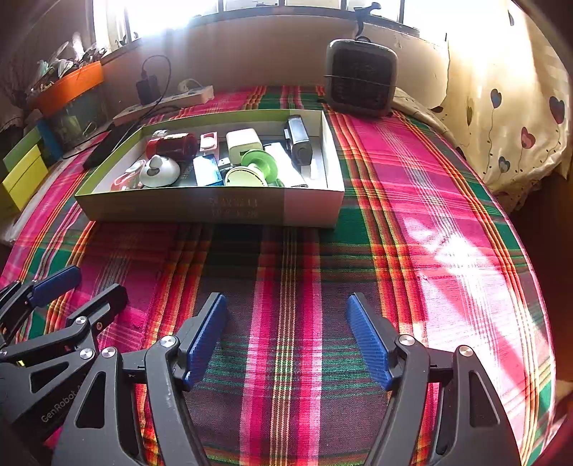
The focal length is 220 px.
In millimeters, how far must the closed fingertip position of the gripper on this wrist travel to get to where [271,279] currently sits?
16

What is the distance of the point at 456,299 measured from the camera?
117mm

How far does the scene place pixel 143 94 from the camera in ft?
1.116

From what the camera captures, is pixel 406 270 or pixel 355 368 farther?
pixel 406 270

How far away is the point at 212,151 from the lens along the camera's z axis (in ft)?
0.632

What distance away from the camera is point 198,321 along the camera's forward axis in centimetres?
8.5

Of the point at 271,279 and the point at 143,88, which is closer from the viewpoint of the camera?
the point at 271,279

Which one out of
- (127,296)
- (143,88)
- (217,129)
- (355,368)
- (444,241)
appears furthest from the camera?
(143,88)

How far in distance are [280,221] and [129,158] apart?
222 mm

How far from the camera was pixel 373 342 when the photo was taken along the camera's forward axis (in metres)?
0.077

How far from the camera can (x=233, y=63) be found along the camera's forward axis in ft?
1.276

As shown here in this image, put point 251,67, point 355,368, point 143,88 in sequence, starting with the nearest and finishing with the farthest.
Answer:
point 355,368 → point 143,88 → point 251,67

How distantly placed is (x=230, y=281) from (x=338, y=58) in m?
0.347

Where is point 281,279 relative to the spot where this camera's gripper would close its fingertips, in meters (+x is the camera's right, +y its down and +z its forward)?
(-0.003, -0.013, 0.004)

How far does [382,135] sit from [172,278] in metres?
0.304

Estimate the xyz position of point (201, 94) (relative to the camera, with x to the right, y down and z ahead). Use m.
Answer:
(-0.168, -0.295, 0.350)

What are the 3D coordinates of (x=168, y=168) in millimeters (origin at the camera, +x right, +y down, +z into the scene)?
(-112, -70, 183)

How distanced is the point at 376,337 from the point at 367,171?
172 millimetres

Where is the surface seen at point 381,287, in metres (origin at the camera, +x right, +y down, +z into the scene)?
(0.061, 0.029, 0.127)

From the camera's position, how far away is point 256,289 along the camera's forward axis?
12.9 centimetres

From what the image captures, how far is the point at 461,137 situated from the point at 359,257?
0.502 metres

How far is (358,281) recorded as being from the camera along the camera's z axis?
13.0 cm

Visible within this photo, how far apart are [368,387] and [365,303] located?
0.157 feet

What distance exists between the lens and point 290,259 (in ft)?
0.463

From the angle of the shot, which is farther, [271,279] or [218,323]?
[271,279]

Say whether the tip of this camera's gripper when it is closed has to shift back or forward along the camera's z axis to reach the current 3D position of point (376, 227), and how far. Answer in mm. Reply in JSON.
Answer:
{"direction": "forward", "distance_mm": 28}

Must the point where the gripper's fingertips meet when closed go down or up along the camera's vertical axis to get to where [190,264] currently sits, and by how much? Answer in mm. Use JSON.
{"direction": "up", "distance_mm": 20}
